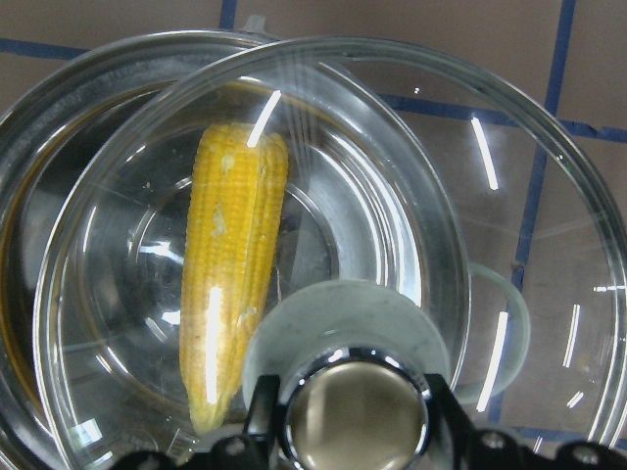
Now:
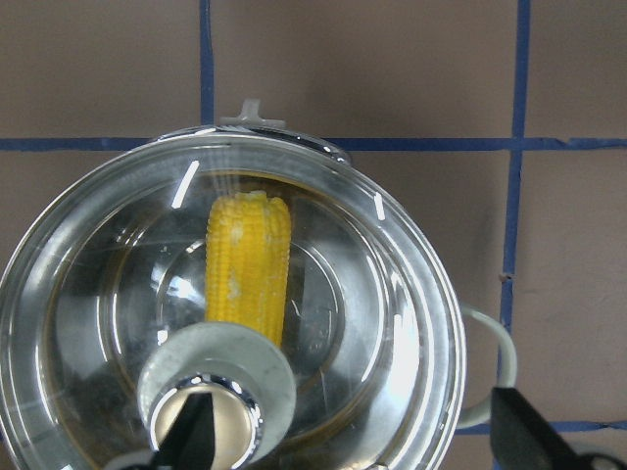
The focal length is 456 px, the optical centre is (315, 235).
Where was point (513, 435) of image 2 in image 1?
on the gripper
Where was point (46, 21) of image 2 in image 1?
out of view
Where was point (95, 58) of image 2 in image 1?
out of view
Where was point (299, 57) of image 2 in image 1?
out of view
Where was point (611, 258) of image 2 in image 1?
out of view
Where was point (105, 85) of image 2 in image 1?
out of view
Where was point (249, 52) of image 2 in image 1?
out of view
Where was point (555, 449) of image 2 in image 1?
on the gripper
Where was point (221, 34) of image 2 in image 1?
out of view
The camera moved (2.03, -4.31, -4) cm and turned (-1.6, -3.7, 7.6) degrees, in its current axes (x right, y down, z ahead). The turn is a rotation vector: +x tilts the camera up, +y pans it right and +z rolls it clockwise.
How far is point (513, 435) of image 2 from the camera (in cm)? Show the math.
Match in image 1: it moves with the camera, so can't triangulate
Depth ≈ 12.8 cm
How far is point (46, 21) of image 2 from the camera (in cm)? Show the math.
Match in image 1: out of view, so can't triangulate
Depth ≈ 35.1 cm
